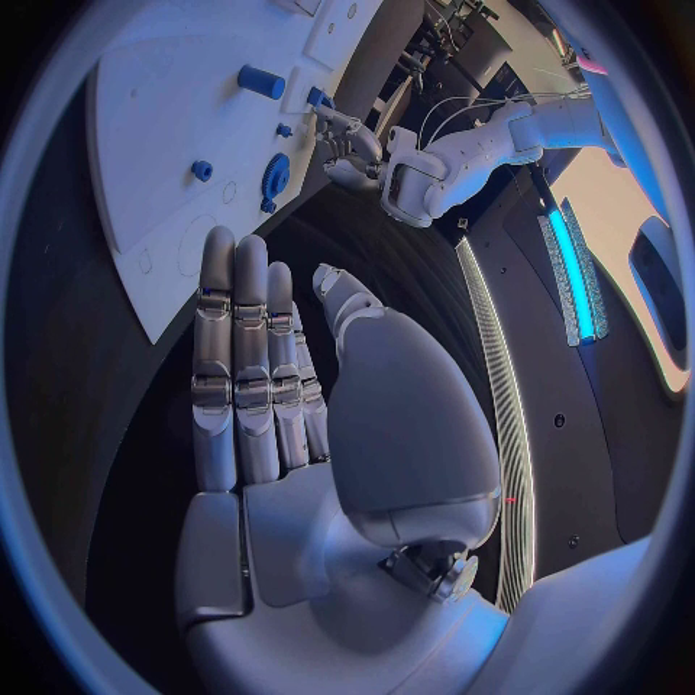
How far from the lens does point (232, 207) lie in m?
0.198

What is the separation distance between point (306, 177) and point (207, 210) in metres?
0.324

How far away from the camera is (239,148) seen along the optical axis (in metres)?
0.146

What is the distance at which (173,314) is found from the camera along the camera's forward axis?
0.583 ft

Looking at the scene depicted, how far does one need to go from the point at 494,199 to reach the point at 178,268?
12.840 ft

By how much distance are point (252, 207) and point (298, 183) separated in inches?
6.81

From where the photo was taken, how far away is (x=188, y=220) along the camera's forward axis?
0.138m

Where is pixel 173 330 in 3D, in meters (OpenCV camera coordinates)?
(-0.225, -0.018, 0.202)

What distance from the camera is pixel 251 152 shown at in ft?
0.555

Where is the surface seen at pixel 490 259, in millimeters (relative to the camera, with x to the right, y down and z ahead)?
(2096, -994, 2186)

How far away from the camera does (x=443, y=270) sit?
178.0cm

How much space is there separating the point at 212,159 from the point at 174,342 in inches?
7.80

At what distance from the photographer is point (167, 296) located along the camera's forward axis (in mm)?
155

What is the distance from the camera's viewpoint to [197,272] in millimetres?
196

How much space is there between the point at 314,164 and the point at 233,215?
30.1cm

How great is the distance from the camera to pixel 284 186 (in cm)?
26.4

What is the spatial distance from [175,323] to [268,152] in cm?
22.0

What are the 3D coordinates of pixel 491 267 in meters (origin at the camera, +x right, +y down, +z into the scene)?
(2.061, -0.888, 2.137)
